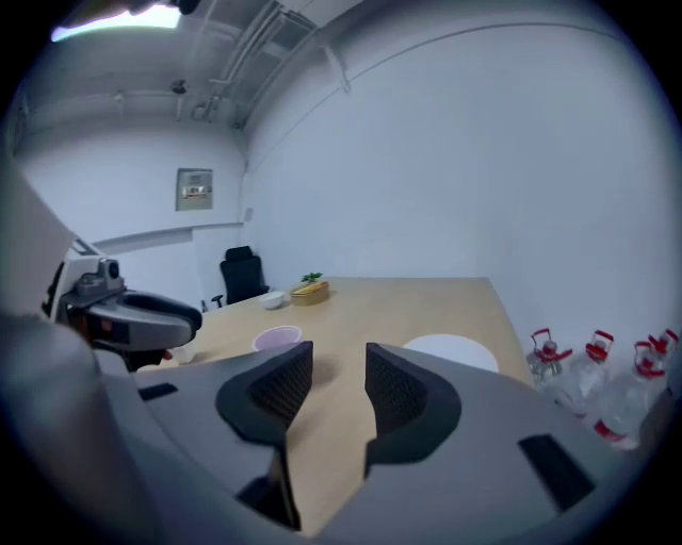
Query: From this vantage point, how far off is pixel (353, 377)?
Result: It's roughly 22.0 cm from the lens.
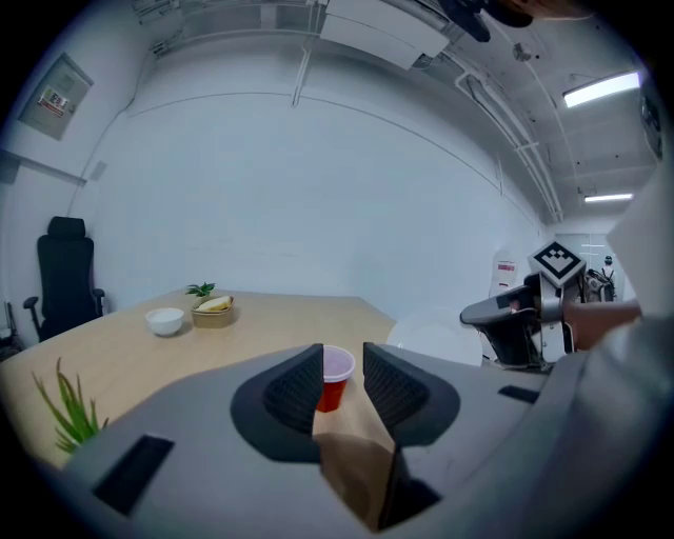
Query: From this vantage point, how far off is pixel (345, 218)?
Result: It's roughly 94.2 cm from the lens.
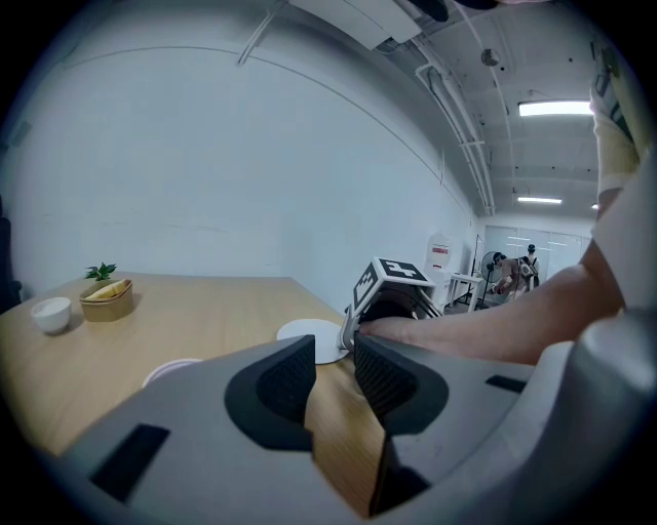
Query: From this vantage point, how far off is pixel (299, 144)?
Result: It's roughly 77.2 cm from the lens.
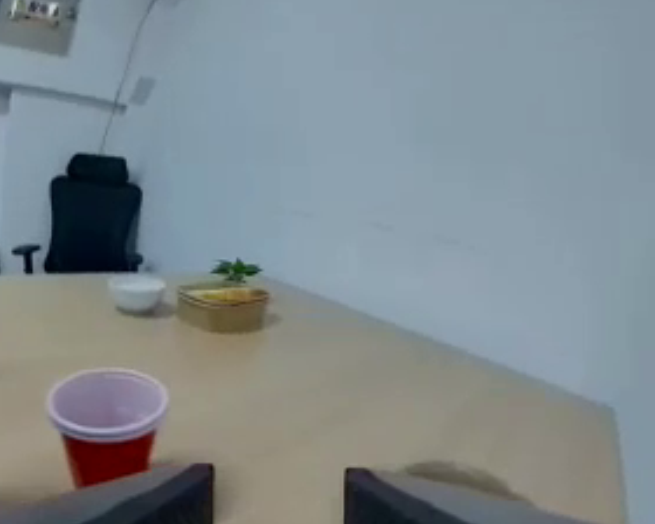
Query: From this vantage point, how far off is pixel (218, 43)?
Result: It's roughly 142.6 cm from the lens.
